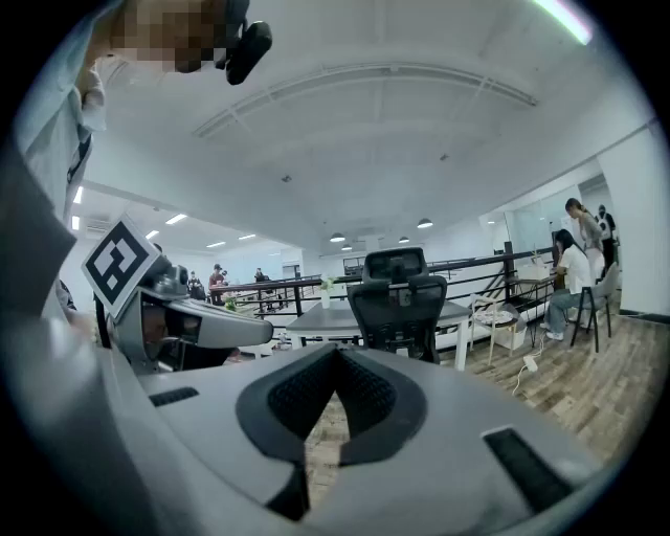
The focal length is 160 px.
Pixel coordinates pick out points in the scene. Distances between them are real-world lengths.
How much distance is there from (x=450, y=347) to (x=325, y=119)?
11.796 ft

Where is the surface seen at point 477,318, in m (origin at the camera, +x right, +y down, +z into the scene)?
(1.408, 0.532, 1.213)

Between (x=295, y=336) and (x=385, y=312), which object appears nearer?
(x=385, y=312)

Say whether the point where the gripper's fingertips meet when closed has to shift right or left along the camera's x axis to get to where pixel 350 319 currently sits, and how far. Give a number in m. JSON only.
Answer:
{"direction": "right", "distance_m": 0.098}

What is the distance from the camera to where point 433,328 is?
758 millimetres

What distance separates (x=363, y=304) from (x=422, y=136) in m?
3.35

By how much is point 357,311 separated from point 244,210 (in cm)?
310.4

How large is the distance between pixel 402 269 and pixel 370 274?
0.600ft

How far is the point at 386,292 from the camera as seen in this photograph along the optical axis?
2.487ft

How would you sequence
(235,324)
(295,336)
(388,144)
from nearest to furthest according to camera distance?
(235,324) < (295,336) < (388,144)

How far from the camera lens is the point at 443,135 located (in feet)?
7.02

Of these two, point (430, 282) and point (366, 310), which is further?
point (366, 310)

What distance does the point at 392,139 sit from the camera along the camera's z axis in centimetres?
239.9

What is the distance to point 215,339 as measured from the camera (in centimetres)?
10.1

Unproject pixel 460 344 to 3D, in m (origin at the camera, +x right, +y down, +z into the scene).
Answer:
(0.800, 0.516, 0.802)

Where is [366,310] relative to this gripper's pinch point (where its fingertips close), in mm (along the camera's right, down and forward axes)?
(168, 186, 704)

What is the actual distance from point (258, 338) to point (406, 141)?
3.65 m

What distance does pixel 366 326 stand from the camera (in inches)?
33.02

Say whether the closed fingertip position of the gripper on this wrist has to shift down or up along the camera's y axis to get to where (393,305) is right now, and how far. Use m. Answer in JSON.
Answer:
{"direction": "down", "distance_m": 0.152}

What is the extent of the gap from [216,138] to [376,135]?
2.69 meters

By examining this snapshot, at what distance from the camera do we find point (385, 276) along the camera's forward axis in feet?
2.49

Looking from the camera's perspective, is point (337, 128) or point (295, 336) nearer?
point (295, 336)

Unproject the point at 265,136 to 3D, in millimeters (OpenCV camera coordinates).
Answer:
(-1153, -2090, 2003)

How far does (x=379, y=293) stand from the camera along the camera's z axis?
2.507 ft

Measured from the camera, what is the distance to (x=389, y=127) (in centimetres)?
211.8

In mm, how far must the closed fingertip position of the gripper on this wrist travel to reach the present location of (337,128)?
3094

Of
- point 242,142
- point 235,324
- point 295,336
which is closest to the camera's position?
point 235,324
